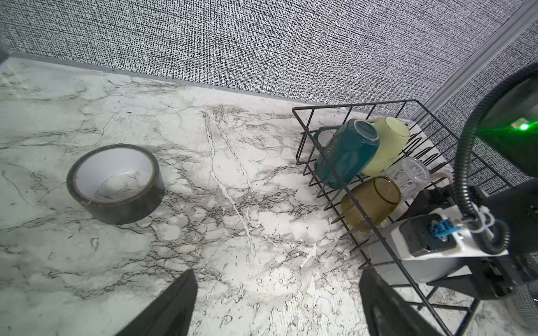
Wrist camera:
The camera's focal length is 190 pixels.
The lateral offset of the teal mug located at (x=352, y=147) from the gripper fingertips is 13 centimeters to the right.
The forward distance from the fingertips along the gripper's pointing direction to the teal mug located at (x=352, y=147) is 23 centimeters.
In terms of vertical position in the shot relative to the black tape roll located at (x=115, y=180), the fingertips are further down.
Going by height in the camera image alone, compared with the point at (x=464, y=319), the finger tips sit higher.
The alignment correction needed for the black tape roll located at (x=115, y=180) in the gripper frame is 24 centimeters to the left and 5 centimeters down.
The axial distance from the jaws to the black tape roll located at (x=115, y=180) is 19 centimeters.
